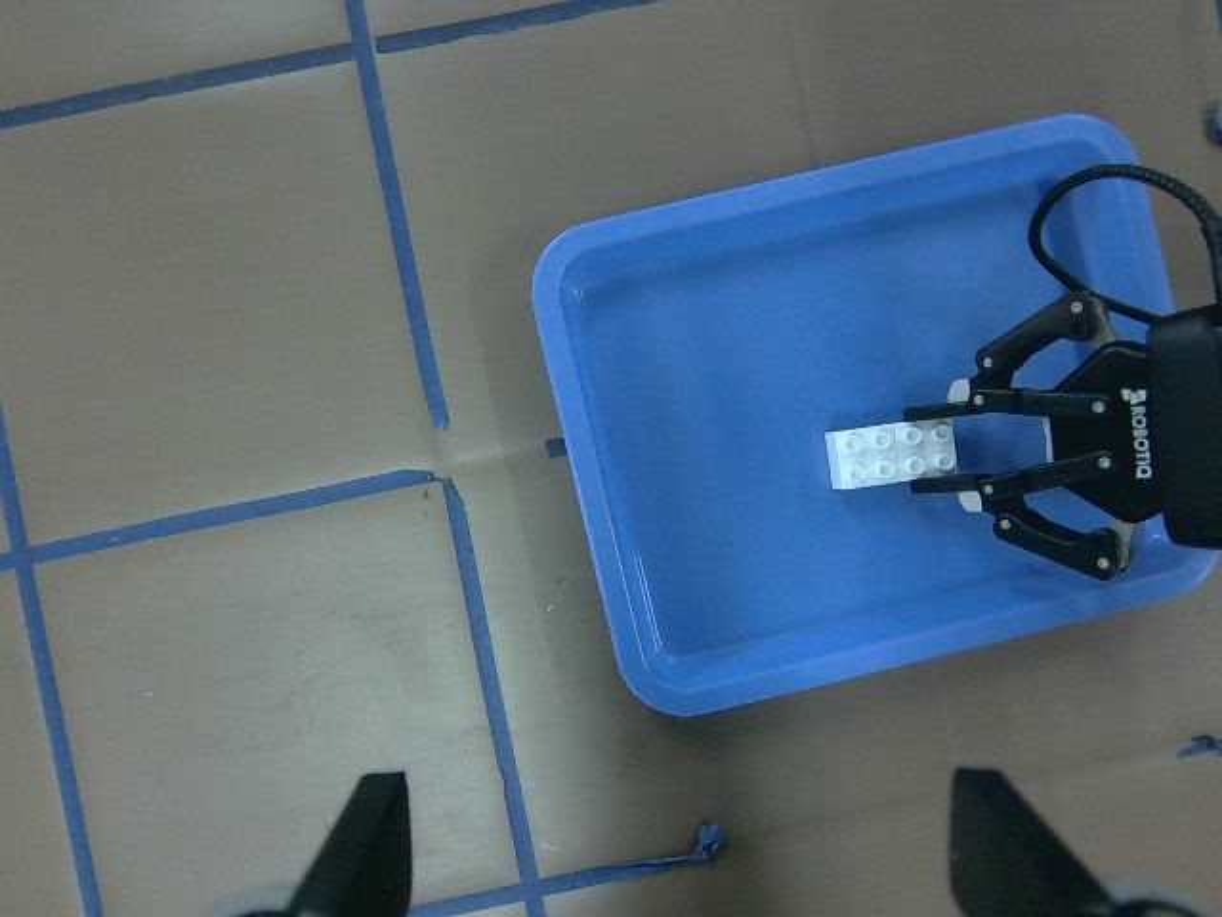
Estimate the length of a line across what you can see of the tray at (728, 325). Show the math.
Actual span ≈ 26.6 cm
Edge pixels: (820, 171), (934, 656)
Span in pixels = √((934 - 820)² + (656 - 171)²) = 498 px
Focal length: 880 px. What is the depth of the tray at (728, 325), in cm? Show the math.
Depth = focal length · actual span / span in pixels = 880 · 26.6 / 498 = 47.0 cm
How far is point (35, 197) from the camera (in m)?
0.492
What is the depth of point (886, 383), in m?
0.500
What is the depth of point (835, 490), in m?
0.497
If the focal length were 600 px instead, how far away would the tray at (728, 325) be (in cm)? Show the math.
Depth = focal length · actual span / span in pixels = 600 · 26.6 / 498 = 32.0 cm
